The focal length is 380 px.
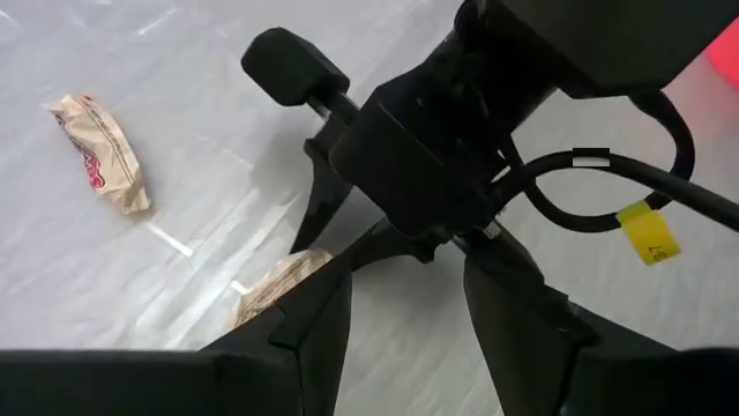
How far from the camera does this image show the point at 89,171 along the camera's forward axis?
0.695 feet

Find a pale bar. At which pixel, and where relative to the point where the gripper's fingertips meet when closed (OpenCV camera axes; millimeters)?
[99, 150], offset (-164, -54, 100)

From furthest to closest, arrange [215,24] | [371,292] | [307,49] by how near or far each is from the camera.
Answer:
1. [215,24]
2. [371,292]
3. [307,49]

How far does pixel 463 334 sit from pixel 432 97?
0.17 meters

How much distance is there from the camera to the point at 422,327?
0.793ft

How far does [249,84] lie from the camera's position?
0.860ft

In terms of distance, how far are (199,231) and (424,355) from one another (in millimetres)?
158

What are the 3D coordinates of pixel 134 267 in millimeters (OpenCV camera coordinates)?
(-133, 31, 208)

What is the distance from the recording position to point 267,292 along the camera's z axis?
203 mm

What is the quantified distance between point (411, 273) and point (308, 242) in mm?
72

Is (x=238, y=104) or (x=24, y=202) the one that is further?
(x=238, y=104)

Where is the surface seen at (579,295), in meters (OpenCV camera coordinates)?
(0.156, 0.063, 0.281)

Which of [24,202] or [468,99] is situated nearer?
[468,99]

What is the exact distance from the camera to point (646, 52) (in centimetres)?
10.0

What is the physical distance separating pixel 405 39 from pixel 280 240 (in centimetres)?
20.1

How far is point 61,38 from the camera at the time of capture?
0.23 m

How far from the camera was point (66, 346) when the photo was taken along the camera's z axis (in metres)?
0.19

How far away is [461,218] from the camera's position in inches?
5.71
